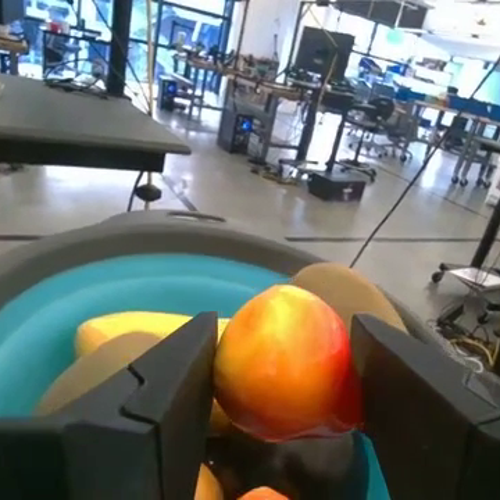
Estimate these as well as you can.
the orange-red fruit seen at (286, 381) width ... 2.7 centimetres
